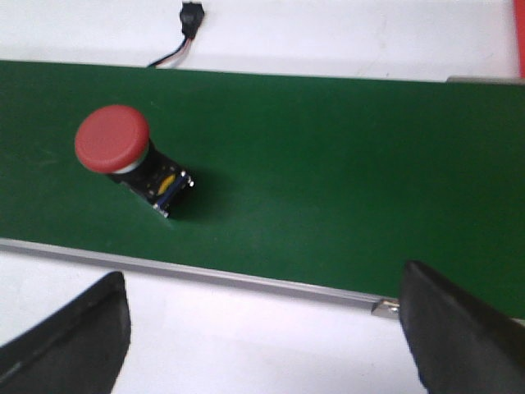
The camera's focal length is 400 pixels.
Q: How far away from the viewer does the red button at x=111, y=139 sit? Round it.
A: Its depth is about 0.20 m.
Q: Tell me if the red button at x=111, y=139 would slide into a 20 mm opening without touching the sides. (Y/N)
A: N
